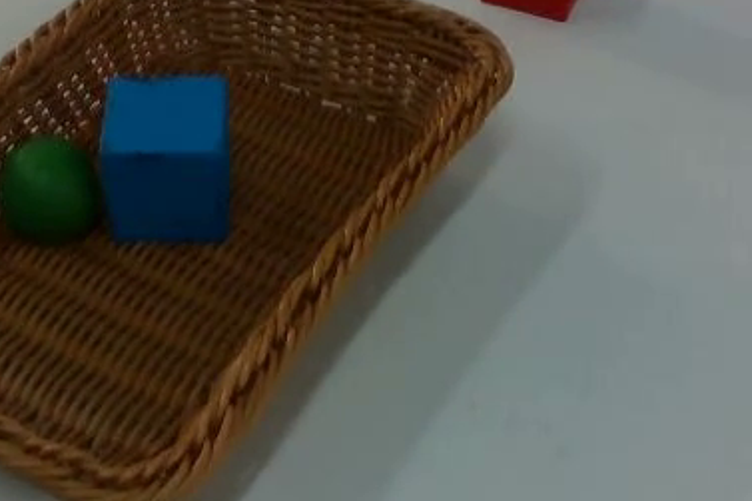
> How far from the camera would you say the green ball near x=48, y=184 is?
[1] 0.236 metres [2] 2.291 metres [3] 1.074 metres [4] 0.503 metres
[4] 0.503 metres
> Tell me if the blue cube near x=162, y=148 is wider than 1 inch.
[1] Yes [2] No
[1] Yes
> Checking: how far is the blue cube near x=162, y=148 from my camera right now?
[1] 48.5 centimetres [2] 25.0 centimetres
[1] 48.5 centimetres
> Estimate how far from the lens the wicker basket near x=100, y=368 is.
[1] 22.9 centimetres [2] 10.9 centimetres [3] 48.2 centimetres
[3] 48.2 centimetres
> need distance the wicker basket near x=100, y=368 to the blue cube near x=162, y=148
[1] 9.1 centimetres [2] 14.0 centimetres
[1] 9.1 centimetres
